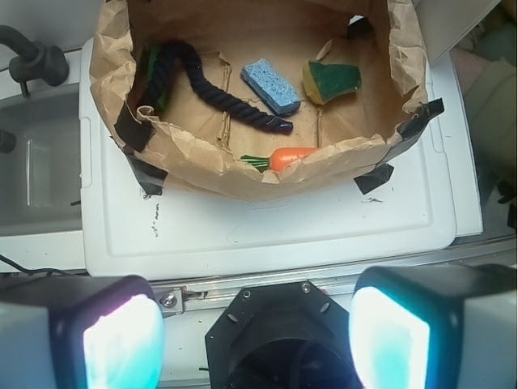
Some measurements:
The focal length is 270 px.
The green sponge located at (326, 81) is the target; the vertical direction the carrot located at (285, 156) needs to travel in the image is up.
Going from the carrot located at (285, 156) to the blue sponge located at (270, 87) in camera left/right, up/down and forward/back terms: 1.4 cm to the left, 7.5 cm up and 0.9 cm forward.
